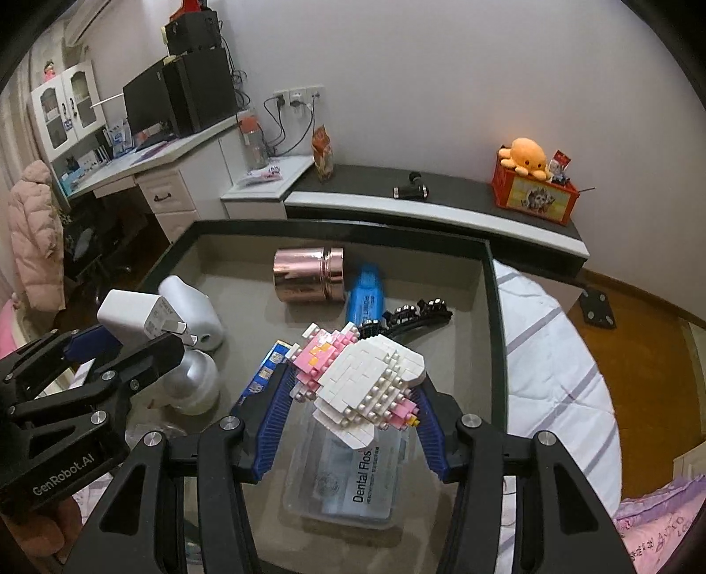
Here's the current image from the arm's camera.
The distance of the floss box at (349, 481) from the blue bar at (364, 294) is about 136 mm.
The width across the copper can works out to 53 mm.
Depth-wise, of the floss box and the blue bar, the nearer is the floss box.
